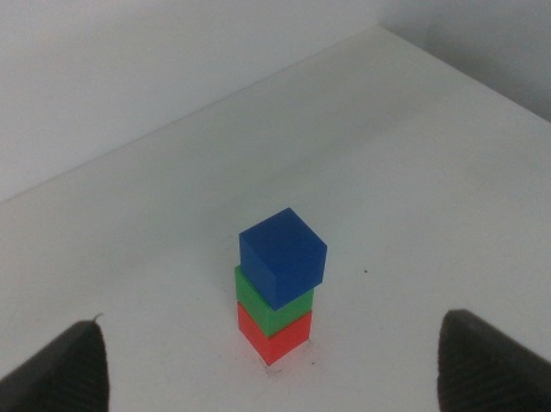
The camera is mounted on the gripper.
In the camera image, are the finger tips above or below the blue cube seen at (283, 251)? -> In the camera image, the finger tips are below the blue cube seen at (283, 251).
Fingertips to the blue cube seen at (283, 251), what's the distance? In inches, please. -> approx 11.7 inches
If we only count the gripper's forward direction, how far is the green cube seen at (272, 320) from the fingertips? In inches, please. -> Estimated 11.7 inches.
